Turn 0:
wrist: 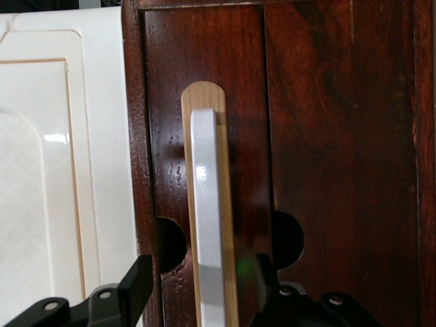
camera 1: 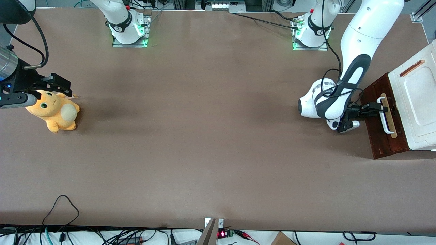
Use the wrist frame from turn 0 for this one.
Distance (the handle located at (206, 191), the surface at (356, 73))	4.9 inches.
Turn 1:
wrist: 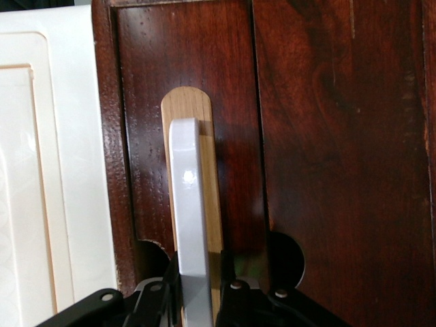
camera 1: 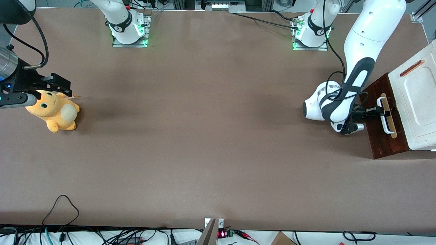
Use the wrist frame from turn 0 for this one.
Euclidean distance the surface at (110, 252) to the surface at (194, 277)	2.4 inches.
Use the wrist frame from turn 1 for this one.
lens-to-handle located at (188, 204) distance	4.9 inches.
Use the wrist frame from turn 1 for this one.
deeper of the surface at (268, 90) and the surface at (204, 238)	The surface at (268, 90).
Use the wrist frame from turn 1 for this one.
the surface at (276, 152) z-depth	6.1 inches.
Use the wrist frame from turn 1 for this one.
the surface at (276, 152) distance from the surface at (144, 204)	3.3 inches.
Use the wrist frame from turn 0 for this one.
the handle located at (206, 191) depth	5.7 inches.
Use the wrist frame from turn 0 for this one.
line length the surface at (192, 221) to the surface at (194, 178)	1.6 inches.
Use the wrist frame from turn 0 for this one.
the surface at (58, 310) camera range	3.9 inches.
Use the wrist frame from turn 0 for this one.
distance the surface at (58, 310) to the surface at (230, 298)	4.2 inches.
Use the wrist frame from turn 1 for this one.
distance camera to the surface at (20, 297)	6.5 inches.
